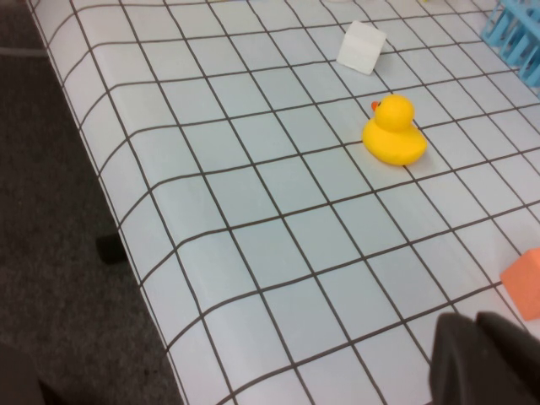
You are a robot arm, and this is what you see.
To drop the yellow duck out of the shot soonest, which way should the camera pan, right or left?
Answer: left
Suppose the image is mirrored across its horizontal midline. Is the yellow duck then left or right of centre?
Answer: right
Suppose the orange block seen at [520, 278] gets flicked horizontally so it crosses the whole picture before leaving. Does it go right or left?
Answer: left
Does moving the white cube seen at [363, 44] to the image centre require increasing its x-coordinate?
Answer: no
In this frame rotated by 180 degrees, is the white cube seen at [363, 44] to the right or left of the orange block seen at [520, 278]?
Answer: right
